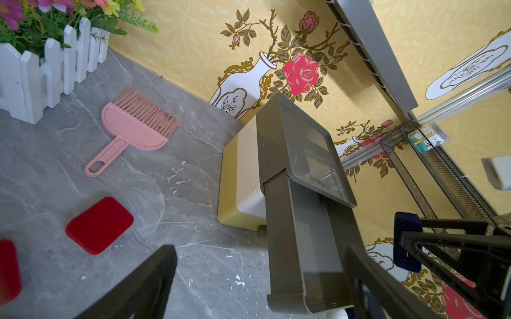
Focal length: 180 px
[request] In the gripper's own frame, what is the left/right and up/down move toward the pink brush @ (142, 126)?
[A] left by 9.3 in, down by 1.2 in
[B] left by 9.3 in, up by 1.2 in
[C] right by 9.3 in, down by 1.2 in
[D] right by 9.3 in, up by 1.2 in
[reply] [A] left by 9.3 in, down by 1.2 in
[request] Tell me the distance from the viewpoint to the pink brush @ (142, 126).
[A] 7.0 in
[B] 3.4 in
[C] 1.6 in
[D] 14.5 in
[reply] [D] 14.5 in
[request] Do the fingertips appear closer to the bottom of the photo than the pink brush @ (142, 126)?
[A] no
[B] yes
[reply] [B] yes
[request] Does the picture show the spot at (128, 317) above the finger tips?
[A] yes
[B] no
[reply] [B] no
